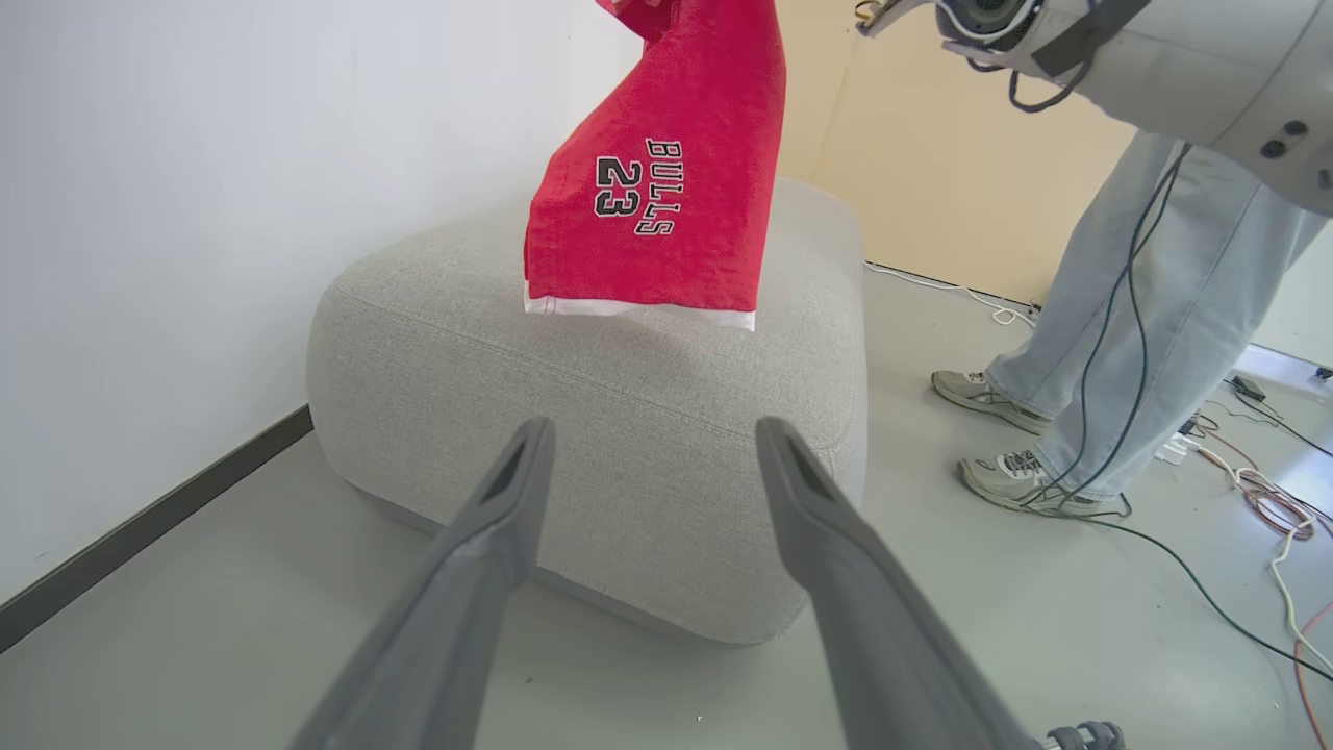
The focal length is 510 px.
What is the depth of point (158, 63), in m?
0.434
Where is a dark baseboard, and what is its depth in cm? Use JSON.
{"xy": [108, 553], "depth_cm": 51.8}
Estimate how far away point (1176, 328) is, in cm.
72.2
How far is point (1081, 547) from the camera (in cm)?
84.5
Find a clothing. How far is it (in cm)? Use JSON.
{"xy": [1233, 235], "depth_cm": 64.8}
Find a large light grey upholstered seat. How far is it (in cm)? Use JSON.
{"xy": [442, 366], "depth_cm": 44.5}
